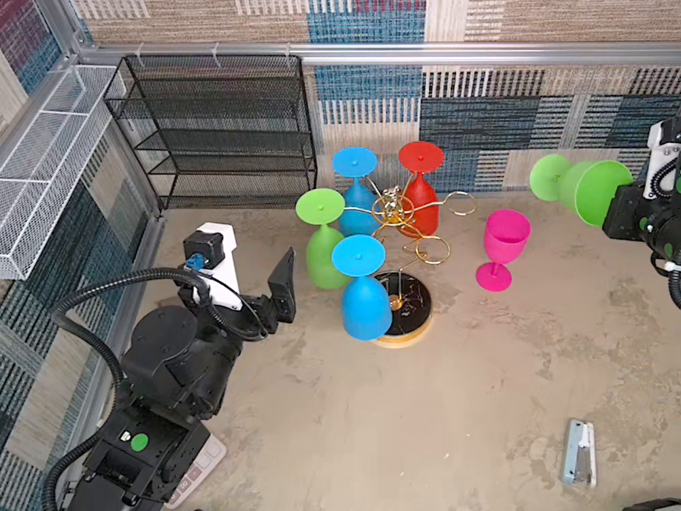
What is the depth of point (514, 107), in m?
1.086
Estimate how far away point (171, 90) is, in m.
1.037
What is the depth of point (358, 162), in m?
0.861
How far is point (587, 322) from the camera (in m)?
1.004
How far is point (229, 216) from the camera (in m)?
1.193
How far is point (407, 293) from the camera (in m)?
1.028
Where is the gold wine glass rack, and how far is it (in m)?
(411, 302), 1.019 m
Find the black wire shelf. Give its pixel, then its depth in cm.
(250, 119), 110.1 cm
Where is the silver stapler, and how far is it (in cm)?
(580, 437), 84.9 cm
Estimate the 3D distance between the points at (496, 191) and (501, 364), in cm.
47.2
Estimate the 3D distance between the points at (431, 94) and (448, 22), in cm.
15.9
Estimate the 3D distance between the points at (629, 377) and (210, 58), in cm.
95.5
